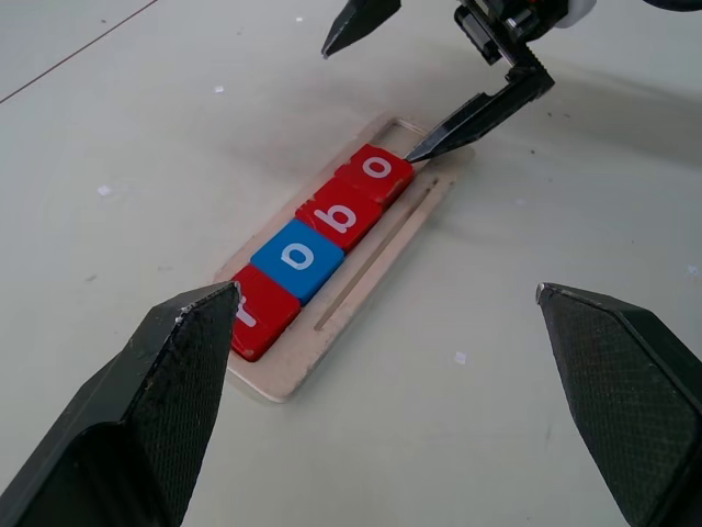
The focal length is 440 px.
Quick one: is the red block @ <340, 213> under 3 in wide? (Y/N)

Y.

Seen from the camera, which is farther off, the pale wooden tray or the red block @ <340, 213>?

red block

